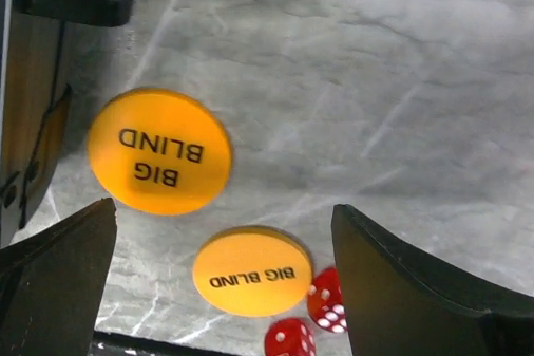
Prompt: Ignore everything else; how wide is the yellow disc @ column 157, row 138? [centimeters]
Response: about 4.9 cm

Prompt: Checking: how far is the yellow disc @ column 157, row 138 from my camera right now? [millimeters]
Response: about 153 mm

